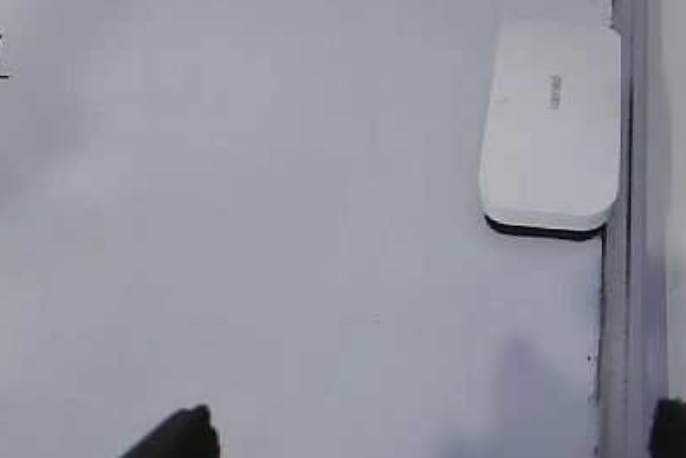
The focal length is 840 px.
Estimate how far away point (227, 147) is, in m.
0.42
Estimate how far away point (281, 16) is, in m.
0.49
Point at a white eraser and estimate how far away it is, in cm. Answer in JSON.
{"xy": [551, 155], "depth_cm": 37.4}
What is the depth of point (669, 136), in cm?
43.0
